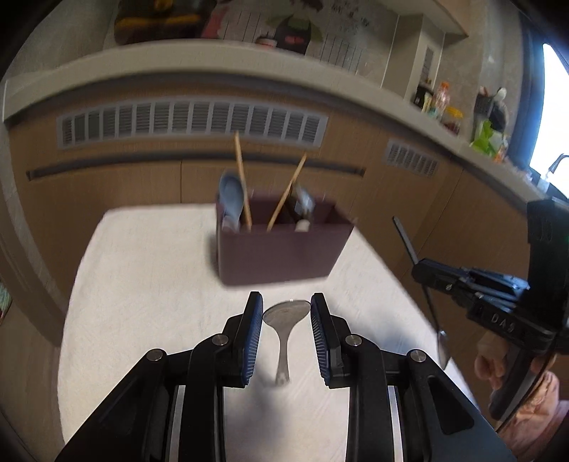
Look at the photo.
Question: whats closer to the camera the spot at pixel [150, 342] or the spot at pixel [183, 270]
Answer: spot at pixel [150, 342]

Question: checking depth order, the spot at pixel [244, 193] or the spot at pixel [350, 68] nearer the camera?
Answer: spot at pixel [244, 193]

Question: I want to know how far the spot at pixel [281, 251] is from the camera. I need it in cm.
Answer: 27.8

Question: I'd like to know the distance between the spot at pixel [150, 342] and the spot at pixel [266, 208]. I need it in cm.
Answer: 24.2

